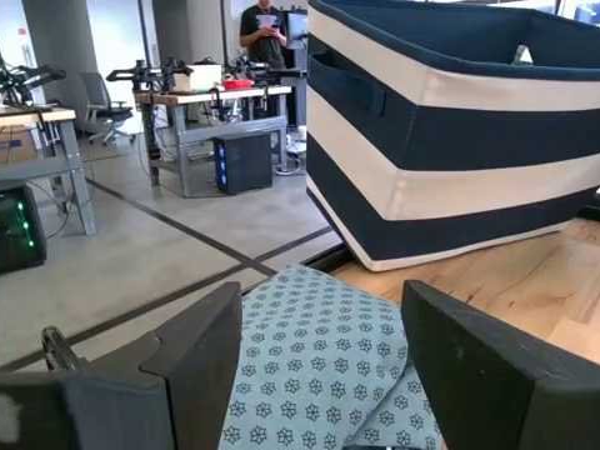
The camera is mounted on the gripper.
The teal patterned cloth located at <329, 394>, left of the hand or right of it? right
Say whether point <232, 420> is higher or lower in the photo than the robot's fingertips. lower
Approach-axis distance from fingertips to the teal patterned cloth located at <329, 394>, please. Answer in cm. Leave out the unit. 10.3
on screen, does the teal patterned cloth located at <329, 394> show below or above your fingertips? below
